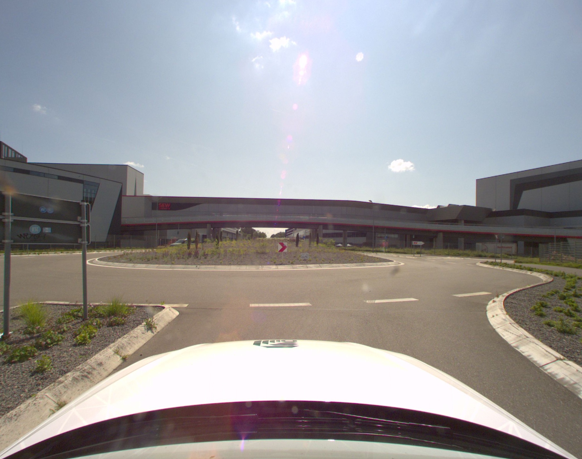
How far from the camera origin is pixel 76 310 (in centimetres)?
456

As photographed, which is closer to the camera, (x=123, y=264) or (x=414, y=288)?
(x=414, y=288)

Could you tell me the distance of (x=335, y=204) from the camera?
7173 cm

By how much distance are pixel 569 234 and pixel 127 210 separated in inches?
3529

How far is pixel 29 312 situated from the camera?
4.63 m

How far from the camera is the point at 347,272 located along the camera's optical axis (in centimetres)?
1235

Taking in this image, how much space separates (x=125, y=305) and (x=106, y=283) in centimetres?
492

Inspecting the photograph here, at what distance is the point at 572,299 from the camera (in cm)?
770

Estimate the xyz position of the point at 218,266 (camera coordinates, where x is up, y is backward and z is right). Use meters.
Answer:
(-1.82, -13.06, -3.64)

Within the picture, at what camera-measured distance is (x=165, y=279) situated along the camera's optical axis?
949 cm

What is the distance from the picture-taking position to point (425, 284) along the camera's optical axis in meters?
9.71

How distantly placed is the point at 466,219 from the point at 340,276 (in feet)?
279

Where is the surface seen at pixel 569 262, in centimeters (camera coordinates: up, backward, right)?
(-262, -2267, 2170)

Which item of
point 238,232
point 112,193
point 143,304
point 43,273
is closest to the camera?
point 143,304

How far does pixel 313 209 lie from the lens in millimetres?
71682

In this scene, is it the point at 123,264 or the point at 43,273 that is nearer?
the point at 43,273

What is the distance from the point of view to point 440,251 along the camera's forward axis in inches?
1884

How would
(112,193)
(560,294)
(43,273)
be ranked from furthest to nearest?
(112,193), (43,273), (560,294)

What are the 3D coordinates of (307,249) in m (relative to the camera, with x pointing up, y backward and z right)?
(-1.58, -21.74, 1.21)

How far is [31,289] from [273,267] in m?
9.10

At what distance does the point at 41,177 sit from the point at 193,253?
141 ft

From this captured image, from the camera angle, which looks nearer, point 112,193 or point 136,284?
point 136,284

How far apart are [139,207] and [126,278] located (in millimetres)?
66325
